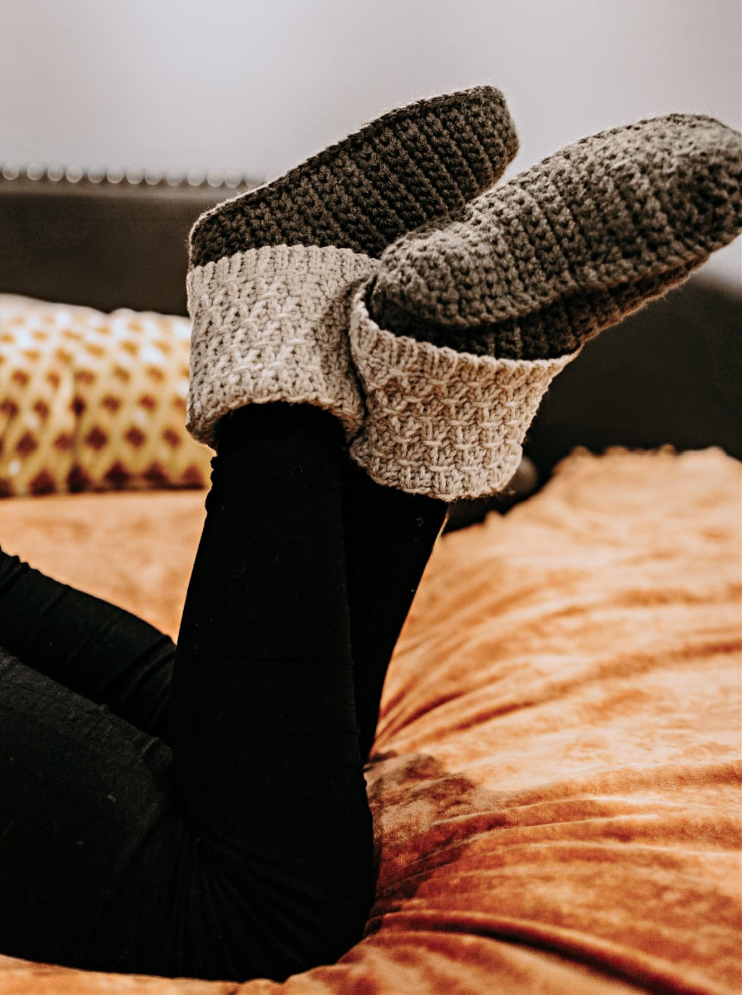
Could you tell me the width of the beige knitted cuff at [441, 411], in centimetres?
roughly 10.4 centimetres
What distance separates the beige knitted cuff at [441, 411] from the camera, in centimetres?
roughly 61.9 centimetres
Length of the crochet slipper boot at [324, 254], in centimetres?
roughly 28.5 centimetres
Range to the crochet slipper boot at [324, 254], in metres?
roughly 0.638 metres
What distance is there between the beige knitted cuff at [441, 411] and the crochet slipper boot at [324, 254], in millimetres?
roughly 126 millimetres
